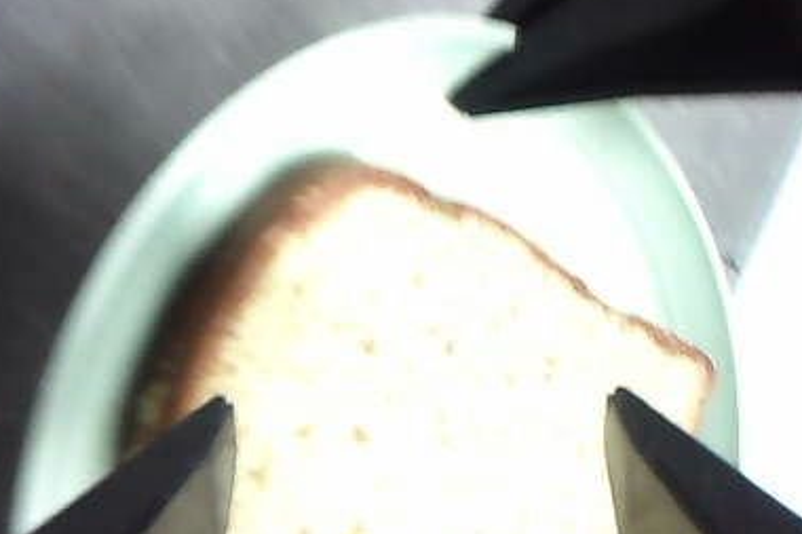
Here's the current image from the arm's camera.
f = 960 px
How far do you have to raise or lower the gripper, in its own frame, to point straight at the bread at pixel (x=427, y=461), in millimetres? down by 43
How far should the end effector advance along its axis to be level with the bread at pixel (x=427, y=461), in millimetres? 50
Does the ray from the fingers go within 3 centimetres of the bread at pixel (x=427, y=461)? no
